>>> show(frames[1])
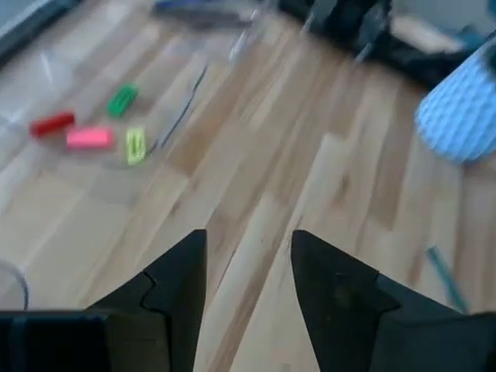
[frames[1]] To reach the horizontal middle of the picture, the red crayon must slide right.
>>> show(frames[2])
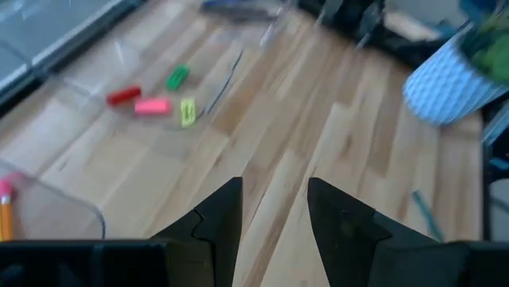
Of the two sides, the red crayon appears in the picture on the left.
